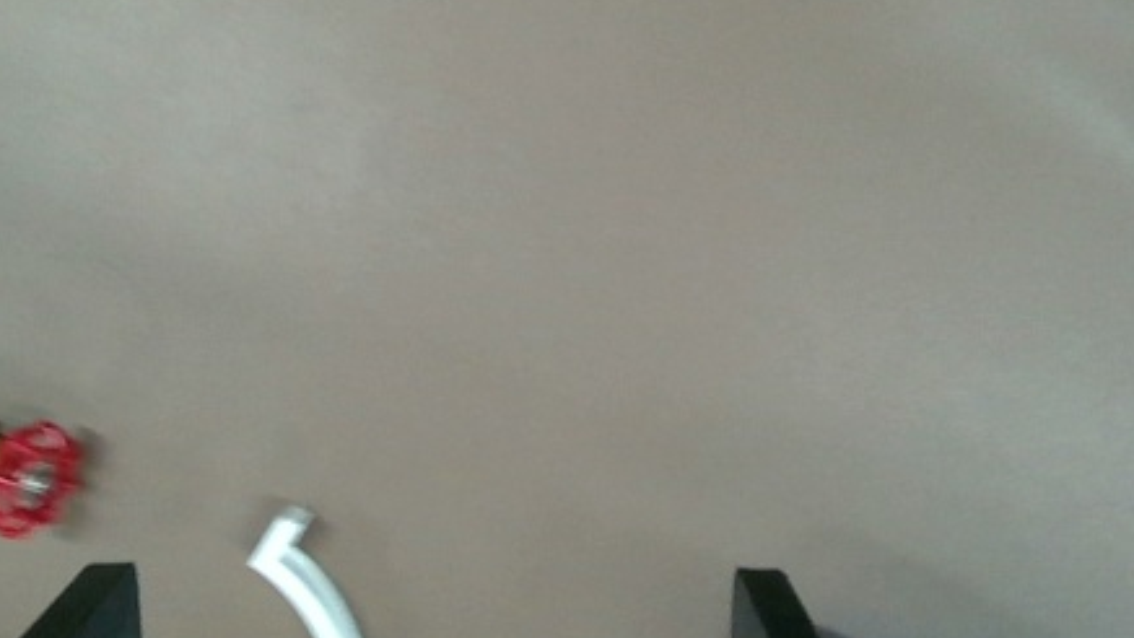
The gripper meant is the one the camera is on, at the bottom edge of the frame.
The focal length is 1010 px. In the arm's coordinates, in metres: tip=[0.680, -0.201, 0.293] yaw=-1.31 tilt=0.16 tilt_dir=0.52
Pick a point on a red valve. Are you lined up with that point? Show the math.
Red valve: pixel (32, 475)
Spot straight below the gripper: (505, 419)
Error right in the image ≈ -0.205 m
Error up in the image ≈ -0.018 m
Image right, in the arm's axes = (cos(yaw), sin(yaw)) = (cos(-1.31), sin(-1.31)) = (0.258, -0.966)
Image up, in the arm's axes = (-sin(yaw), cos(yaw)) = (0.966, 0.258)
Move = error right × image right + error up × image up = -0.205 × (0.258, -0.966) + (-0.018) × (0.966, 0.258) = (-0.070, 0.193) m
Target = tip + move = (0.680, -0.201) + (-0.070, 0.193) = (0.610, -0.008) m
Distance to move = √((-0.070)² + 0.193²) = 0.205 m
Lined up (within 0.02 m)? 0.205 ≥ 0.02, so no
